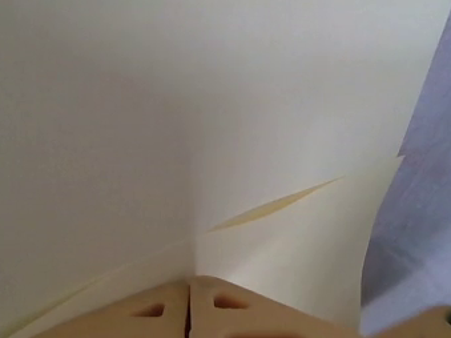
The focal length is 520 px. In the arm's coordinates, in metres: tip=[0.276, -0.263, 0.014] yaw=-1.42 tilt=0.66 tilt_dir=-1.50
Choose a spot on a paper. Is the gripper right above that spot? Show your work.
Paper: pixel (146, 22)
Where the gripper would land: (183, 299)
Gap right in the image ≈ -0.008 m
Gap up in the image ≈ 0.055 m
Image right, in the arm's axes = (cos(yaw), sin(yaw)) = (cos(-1.42), sin(-1.42)) = (0.150, -0.989)
Image up, in the arm's axes = (-sin(yaw), cos(yaw)) = (0.989, 0.150)
Move = gap right * image right + gap up * image up = -0.008 * (0.150, -0.989) + 0.055 * (0.989, 0.150) = (0.053, 0.016) m
Goal = tip + move = (0.276, -0.263) + (0.053, 0.016) = (0.329, -0.247) m
Length of the move = sqrt(0.053^2 + 0.016^2) = 0.055 m
Lined up (within 0.02 m)? 0.055 >= 0.02, so no
